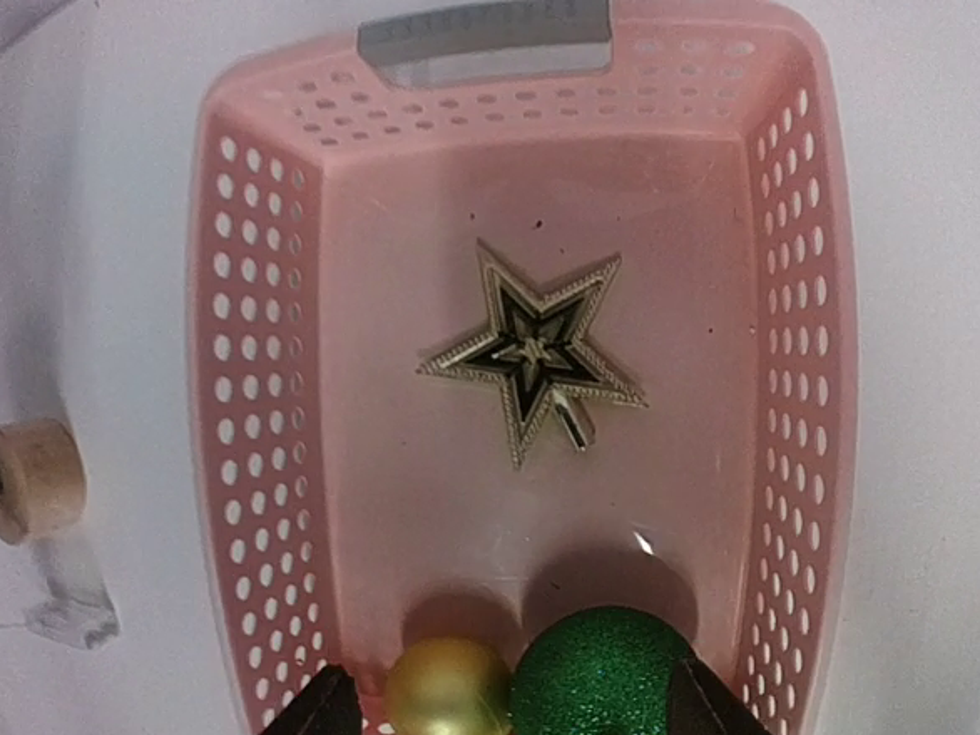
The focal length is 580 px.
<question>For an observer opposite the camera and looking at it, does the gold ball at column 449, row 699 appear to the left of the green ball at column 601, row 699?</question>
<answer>no</answer>
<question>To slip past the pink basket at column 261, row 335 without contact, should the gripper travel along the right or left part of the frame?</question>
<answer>right</answer>
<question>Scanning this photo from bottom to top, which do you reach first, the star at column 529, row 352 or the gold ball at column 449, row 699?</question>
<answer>the gold ball</answer>
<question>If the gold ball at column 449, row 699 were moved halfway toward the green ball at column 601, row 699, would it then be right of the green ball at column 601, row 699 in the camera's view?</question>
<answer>no</answer>
